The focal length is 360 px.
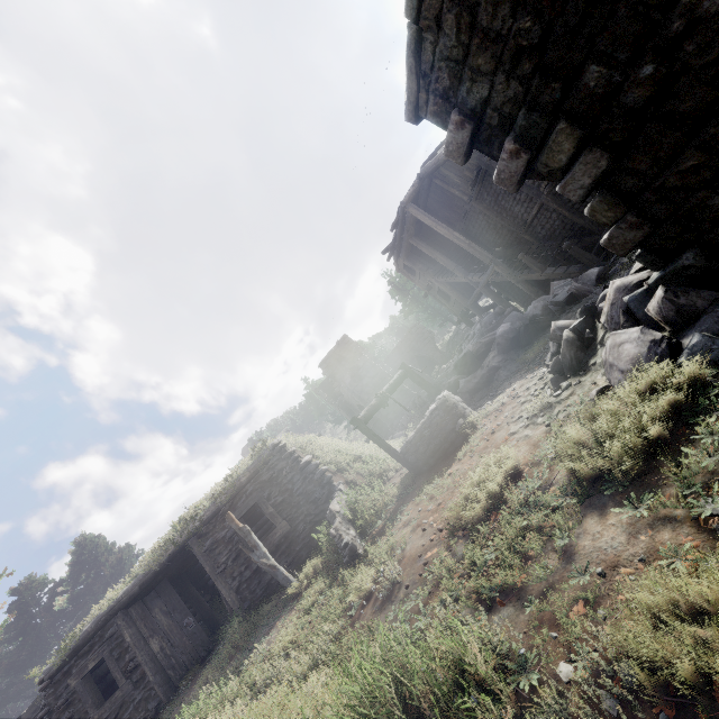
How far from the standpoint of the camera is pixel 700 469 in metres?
2.76

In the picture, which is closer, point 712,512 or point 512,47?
point 712,512

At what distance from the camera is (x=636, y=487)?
10.1ft

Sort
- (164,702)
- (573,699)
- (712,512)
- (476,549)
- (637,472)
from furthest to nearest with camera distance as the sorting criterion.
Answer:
(164,702) → (476,549) → (637,472) → (712,512) → (573,699)

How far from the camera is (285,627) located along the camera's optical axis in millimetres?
6488

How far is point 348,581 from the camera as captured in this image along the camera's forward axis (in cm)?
553

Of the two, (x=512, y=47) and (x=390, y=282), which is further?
(x=390, y=282)

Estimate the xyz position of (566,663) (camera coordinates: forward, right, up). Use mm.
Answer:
(2342, 1350, -1980)

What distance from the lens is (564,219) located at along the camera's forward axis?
15023mm

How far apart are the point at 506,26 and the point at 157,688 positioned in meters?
14.3

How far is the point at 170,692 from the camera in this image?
351 inches

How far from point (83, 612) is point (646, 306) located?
5177 centimetres

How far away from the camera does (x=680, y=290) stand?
4.14 m

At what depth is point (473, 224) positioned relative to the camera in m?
19.1

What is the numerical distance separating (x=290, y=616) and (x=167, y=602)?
18.7 feet

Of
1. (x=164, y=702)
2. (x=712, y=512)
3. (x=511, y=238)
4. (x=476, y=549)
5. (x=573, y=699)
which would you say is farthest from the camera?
(x=511, y=238)

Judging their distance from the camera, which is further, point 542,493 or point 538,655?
point 542,493

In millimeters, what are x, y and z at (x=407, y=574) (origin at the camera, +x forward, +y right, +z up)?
(4688, 623, -2805)

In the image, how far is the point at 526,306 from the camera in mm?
21312

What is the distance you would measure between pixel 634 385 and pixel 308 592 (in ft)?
20.7

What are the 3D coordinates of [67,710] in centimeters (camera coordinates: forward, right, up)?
(902, -732, -881)

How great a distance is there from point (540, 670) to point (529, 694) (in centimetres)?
25

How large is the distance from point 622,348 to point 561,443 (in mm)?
1463
